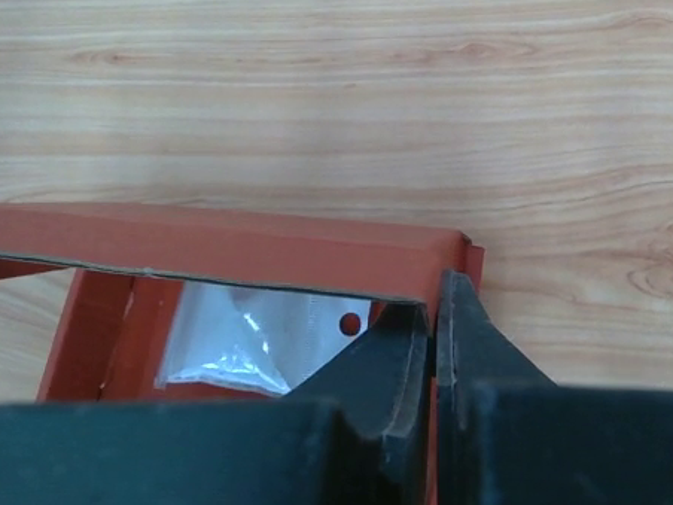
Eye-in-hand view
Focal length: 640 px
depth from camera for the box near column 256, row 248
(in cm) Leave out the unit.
12
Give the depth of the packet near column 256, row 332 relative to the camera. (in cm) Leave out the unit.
22
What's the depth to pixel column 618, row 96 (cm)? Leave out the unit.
21
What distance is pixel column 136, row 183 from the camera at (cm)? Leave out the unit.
26
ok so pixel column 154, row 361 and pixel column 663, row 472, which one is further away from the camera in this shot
pixel column 154, row 361
